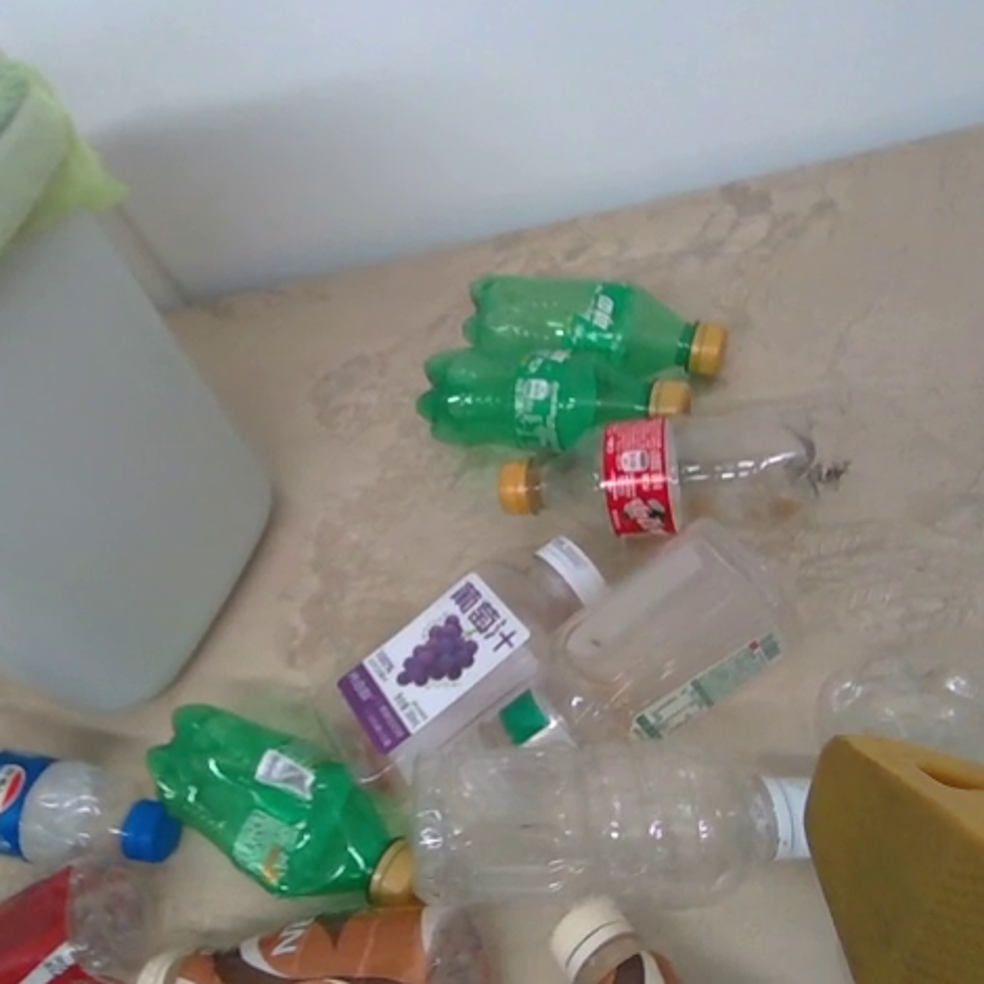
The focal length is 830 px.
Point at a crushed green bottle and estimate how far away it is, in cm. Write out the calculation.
Location: (283, 807)
Endpoints: (245, 872), (330, 758)
Size in the image = √((330 − 245)² + (872 − 758)²) = 142 px
Real size ≈ 6.7 cm
Distance = focal length × real size / size in the image = 830 × 6.7 / 142 = 39.2 cm
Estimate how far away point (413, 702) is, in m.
0.40
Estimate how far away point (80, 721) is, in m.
0.53
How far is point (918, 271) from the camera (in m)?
0.49
